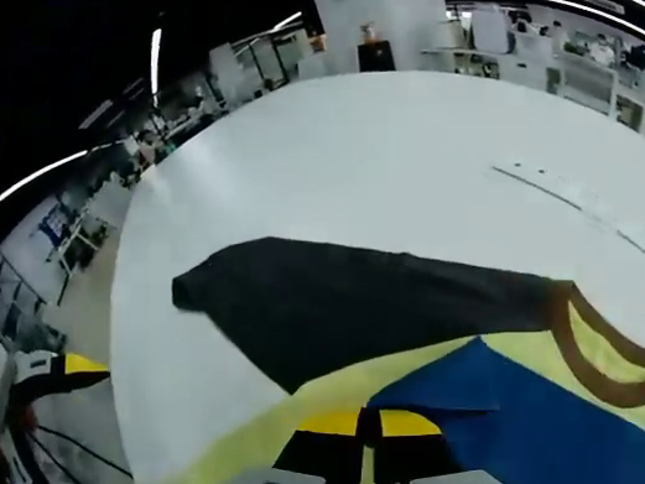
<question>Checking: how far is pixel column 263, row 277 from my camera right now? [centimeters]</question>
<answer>25.8 centimeters</answer>
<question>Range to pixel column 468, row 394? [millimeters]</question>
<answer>114 millimeters</answer>
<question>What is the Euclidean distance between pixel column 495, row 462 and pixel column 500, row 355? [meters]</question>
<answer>0.072 meters</answer>
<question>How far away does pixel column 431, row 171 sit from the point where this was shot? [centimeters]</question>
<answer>30.7 centimeters</answer>
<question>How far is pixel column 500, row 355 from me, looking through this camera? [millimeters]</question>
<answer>130 millimeters</answer>
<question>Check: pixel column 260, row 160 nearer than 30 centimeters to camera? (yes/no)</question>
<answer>no</answer>
